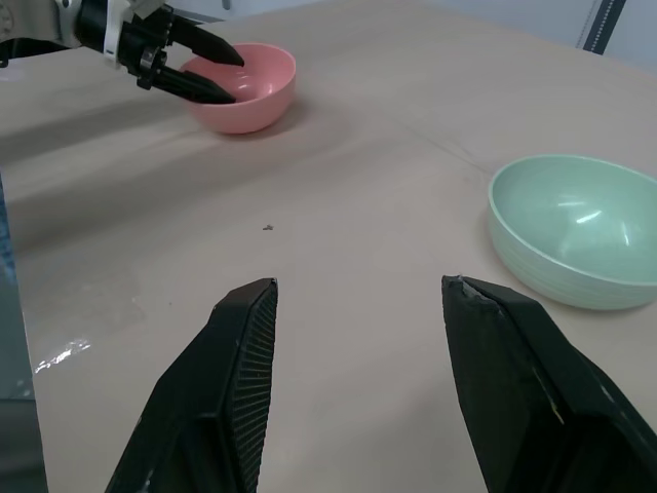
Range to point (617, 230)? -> about 30 centimeters
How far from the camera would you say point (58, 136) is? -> about 43 centimeters
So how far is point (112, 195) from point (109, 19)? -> about 15 centimeters
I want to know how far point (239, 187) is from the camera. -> about 37 centimeters
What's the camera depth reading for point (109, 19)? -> about 34 centimeters
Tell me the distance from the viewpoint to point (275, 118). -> about 43 centimeters
